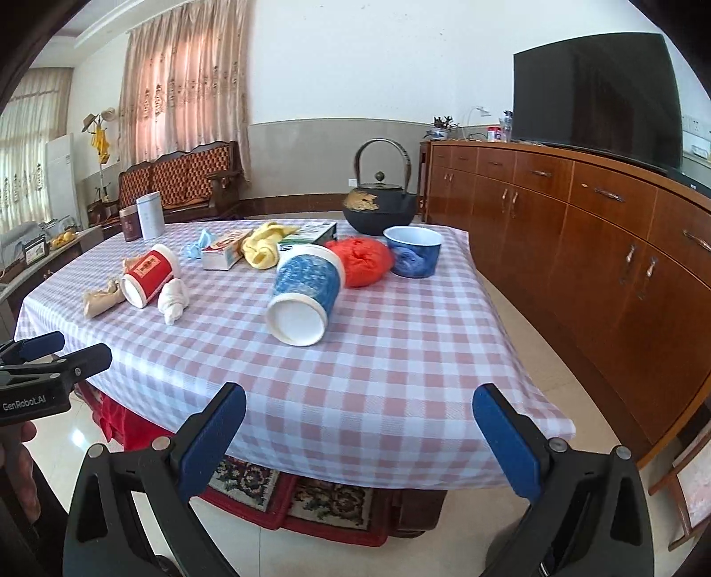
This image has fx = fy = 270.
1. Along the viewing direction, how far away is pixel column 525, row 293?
3.5 feet
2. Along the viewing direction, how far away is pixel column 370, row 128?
7.3 feet
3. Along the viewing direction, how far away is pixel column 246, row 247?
1.3 feet
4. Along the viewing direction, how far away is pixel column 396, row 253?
1.1 feet
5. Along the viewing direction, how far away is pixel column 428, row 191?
7.1 feet
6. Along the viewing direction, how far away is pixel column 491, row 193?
4.1 feet
